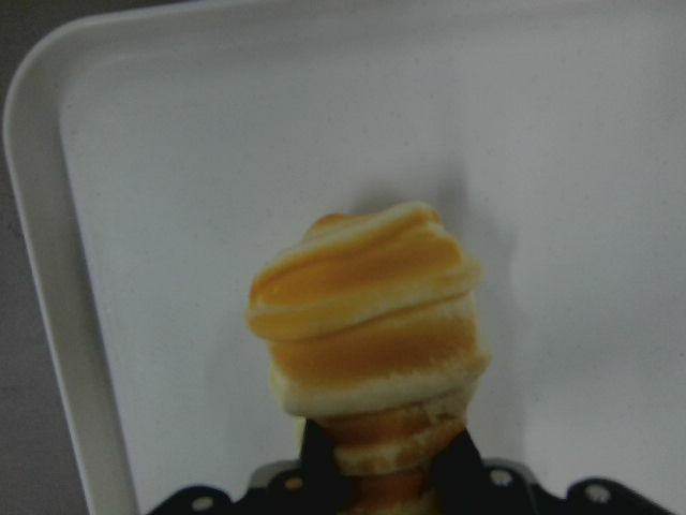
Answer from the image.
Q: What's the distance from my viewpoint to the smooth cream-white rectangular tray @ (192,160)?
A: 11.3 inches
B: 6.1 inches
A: B
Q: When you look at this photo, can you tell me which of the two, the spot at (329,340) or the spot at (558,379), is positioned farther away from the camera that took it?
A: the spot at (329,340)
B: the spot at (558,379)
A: B
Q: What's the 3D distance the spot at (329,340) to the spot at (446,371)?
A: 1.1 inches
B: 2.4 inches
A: A
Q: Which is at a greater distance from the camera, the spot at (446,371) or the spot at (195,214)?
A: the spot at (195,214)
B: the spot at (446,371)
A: A
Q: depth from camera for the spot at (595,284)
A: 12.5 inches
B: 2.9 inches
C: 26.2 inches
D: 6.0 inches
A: D
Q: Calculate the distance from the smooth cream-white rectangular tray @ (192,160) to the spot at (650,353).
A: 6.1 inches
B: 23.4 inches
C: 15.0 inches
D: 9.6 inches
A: A
